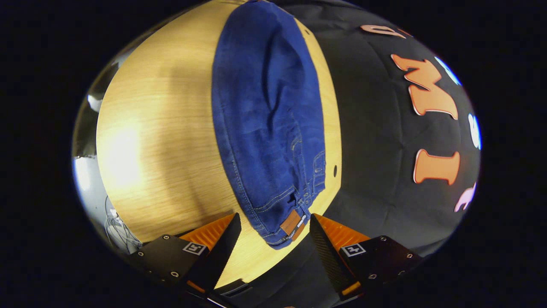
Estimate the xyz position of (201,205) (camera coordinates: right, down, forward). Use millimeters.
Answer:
(-72, 54, 116)

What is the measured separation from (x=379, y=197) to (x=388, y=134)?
33.9 cm

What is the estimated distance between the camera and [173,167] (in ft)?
0.315

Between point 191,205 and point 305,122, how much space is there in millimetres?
247

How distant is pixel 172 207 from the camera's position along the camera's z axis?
0.298ft

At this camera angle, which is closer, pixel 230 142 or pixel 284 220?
pixel 230 142

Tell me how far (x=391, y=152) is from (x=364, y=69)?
0.469 meters

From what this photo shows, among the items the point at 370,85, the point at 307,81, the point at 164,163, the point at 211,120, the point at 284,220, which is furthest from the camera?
the point at 370,85

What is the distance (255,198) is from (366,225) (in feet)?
2.147

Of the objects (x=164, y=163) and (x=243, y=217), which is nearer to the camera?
(x=164, y=163)

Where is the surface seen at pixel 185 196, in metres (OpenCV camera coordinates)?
(-0.082, 0.041, 0.104)

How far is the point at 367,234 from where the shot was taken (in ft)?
1.473

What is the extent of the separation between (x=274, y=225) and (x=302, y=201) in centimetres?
7.9

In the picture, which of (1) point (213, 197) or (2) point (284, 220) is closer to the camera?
(1) point (213, 197)

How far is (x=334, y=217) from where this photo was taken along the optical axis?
57.9 cm

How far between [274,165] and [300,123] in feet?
0.373

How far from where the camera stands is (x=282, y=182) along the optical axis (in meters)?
0.193

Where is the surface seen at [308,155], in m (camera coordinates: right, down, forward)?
(0.071, -0.003, 0.274)

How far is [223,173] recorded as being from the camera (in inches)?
5.45

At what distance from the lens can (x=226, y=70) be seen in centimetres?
12.4

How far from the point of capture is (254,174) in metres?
0.159

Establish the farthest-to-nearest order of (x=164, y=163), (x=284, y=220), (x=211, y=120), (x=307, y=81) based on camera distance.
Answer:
(x=307, y=81) > (x=284, y=220) > (x=211, y=120) > (x=164, y=163)

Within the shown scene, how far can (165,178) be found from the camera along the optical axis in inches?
3.50
